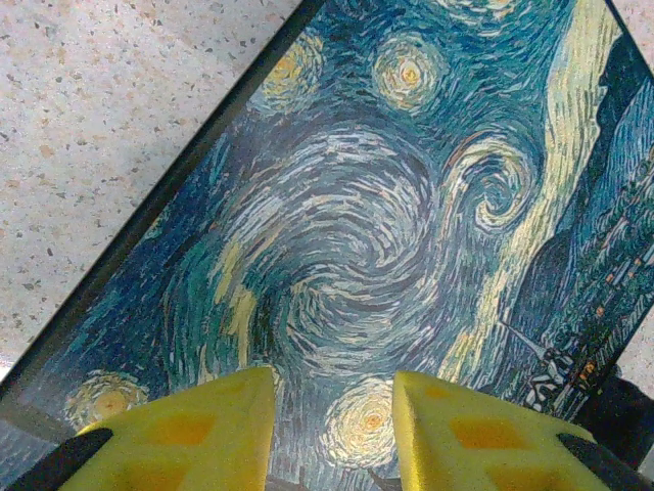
> Measure how far pixel column 128, row 114 and pixel column 521, row 124 are from each other. In cm, please.
Close to 14.6 centimeters.
> Tell me the depth offset from pixel column 521, row 124 to pixel column 128, row 114. In cm, please.
Pixel column 128, row 114 is 3.6 centimeters farther back.
> Camera-wise, pixel column 110, row 452 or pixel column 139, row 148, which is closer?
The nearer one is pixel column 110, row 452.
> Give me the range from the camera to pixel column 305, row 55. In cm, please.
9.7 centimeters from the camera.
